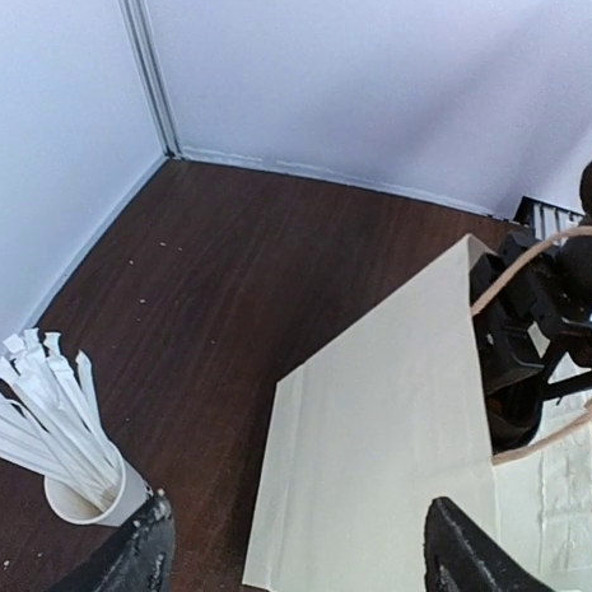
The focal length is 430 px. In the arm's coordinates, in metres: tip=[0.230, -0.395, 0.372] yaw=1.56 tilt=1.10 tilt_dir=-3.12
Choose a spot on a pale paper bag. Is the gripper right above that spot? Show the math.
Pale paper bag: pixel (378, 427)
Spot straight below the gripper: (326, 573)
Offset right in the picture ≈ 0.035 m
Offset up in the picture ≈ 0.071 m
Picture right, in the arm's axes = (cos(yaw), sin(yaw)) = (cos(1.56), sin(1.56)) = (0.011, 1.000)
Picture up, in the arm's axes = (-sin(yaw), cos(yaw)) = (-1.000, 0.011)
Move = offset right × picture right + offset up × picture up = 0.035 × (0.011, 1.000) + 0.071 × (-1.000, 0.011) = (-0.071, 0.036) m
New position = tip + move = (0.230, -0.395) + (-0.071, 0.036) = (0.159, -0.359) m
Length of the move = √((-0.071)² + 0.036²) = 0.080 m
Lined up (within 0.02 m)? 0.080 ≥ 0.02, so no
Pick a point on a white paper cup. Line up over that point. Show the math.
White paper cup: pixel (68, 503)
Spot straight below the gripper: (326, 573)
Offset right in the picture ≈ -0.241 m
Offset up in the picture ≈ 0.042 m
Picture right, in the arm's axes = (cos(yaw), sin(yaw)) = (cos(1.56), sin(1.56)) = (0.011, 1.000)
Picture up, in the arm's axes = (-sin(yaw), cos(yaw)) = (-1.000, 0.011)
Move = offset right × picture right + offset up × picture up = -0.241 × (0.011, 1.000) + 0.042 × (-1.000, 0.011) = (-0.045, -0.241) m
New position = tip + move = (0.230, -0.395) + (-0.045, -0.241) = (0.185, -0.636) m
Length of the move = √((-0.045)² + (-0.241)²) = 0.245 m
Lined up already (within 0.02 m)? 0.245 ≥ 0.02, so no
